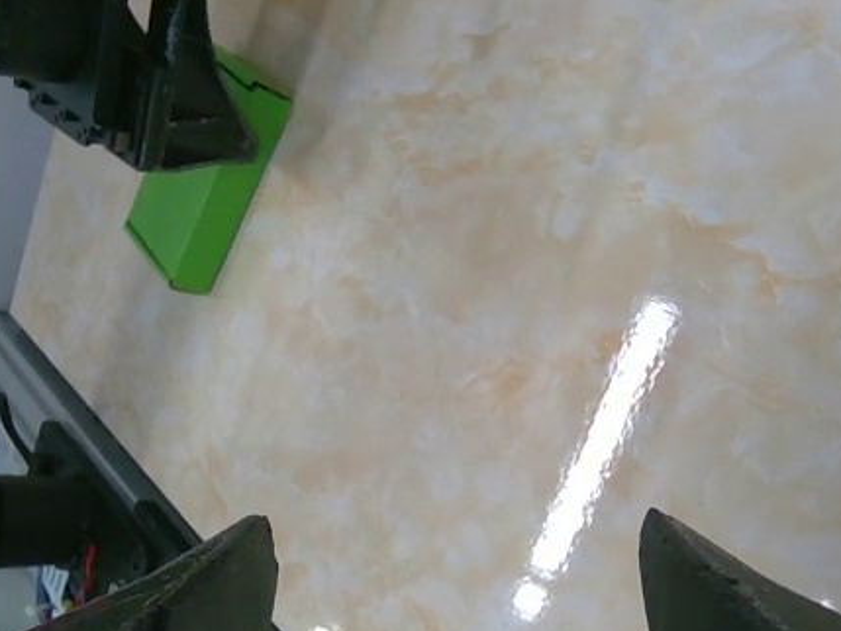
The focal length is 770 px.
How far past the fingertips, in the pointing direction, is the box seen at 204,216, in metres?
Roughly 0.296 metres
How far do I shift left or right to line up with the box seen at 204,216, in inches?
6.0 inches left
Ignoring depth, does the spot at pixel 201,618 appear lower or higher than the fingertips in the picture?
Lower
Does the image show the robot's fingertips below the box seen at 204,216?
Yes
